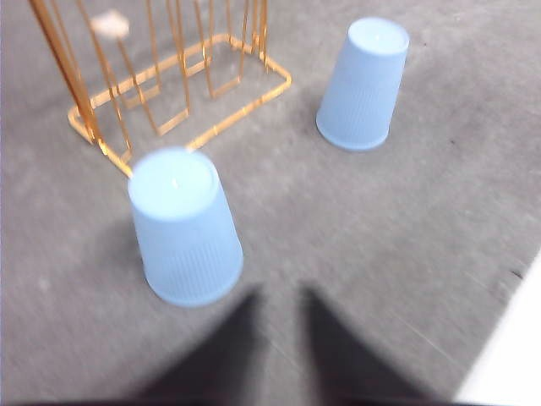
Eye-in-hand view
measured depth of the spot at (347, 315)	31.5 centimeters.
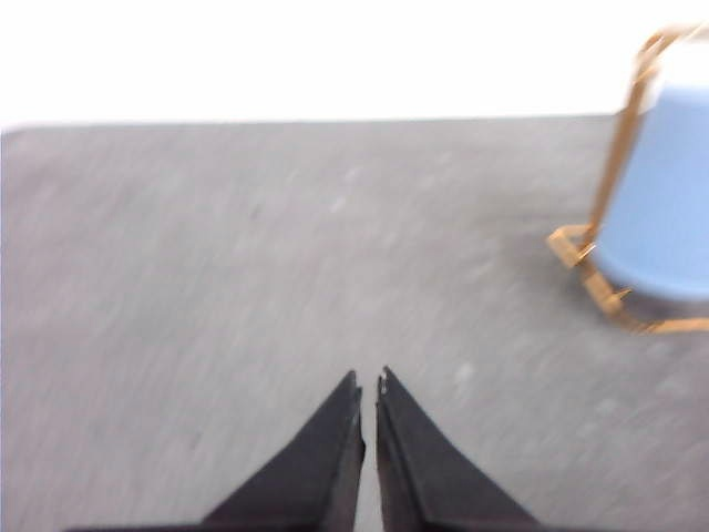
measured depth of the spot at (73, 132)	63.3 centimeters.
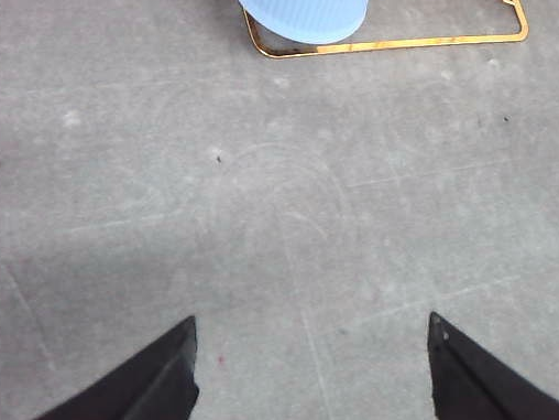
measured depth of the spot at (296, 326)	27.6 centimeters.
